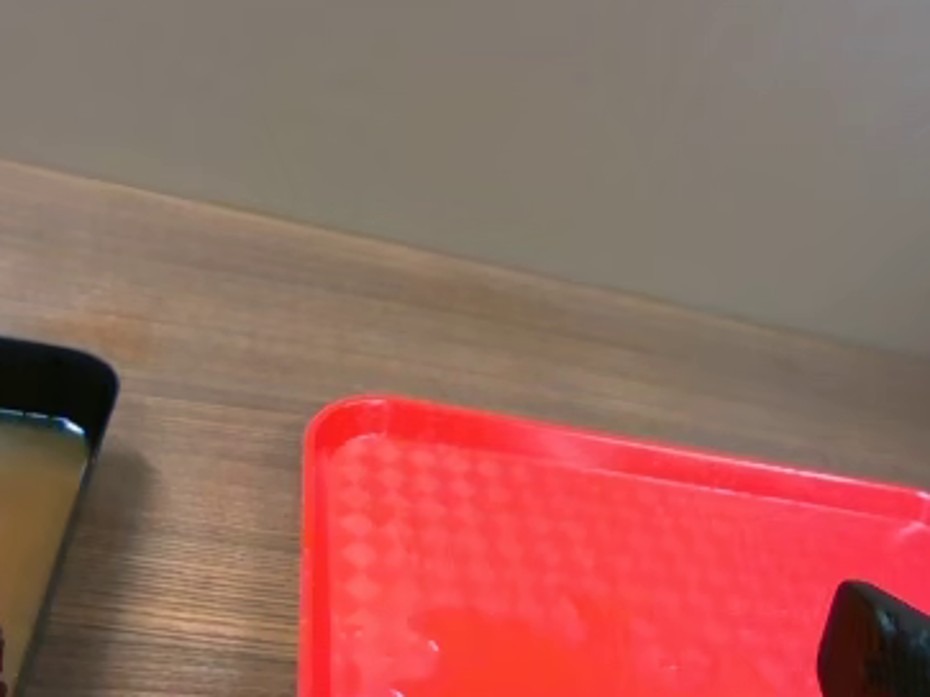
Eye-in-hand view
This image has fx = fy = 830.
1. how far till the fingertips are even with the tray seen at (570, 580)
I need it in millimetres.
Along the tool axis, the tray seen at (570, 580) sits beyond the tool tip by 206 millimetres.
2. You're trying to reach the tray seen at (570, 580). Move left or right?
Relative to my fingers, the tray seen at (570, 580) is on my right.
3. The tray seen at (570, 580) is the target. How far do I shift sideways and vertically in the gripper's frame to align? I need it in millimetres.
The sideways and vertical offset from the gripper's axis to the tray seen at (570, 580) is 70 millimetres to the right and 181 millimetres down.
